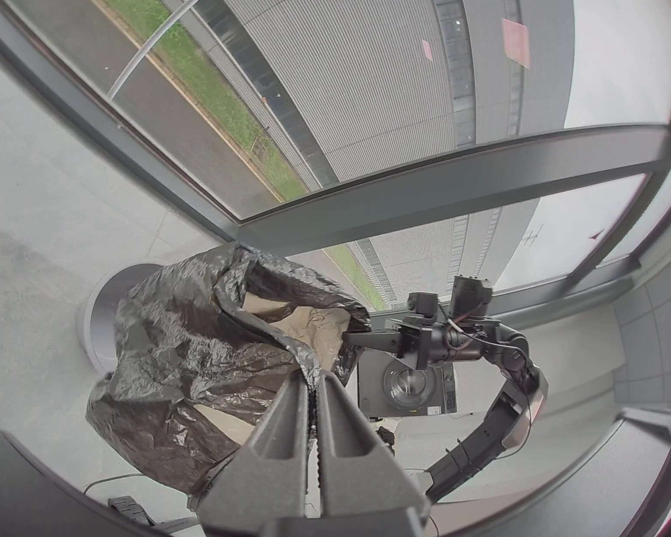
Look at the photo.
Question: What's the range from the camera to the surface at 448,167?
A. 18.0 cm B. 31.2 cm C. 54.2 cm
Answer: C

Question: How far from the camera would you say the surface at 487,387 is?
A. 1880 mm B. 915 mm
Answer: A

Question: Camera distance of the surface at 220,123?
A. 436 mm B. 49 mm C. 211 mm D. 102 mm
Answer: A

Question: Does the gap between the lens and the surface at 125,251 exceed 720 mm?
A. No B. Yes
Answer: A

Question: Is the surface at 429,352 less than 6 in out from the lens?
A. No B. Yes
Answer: A

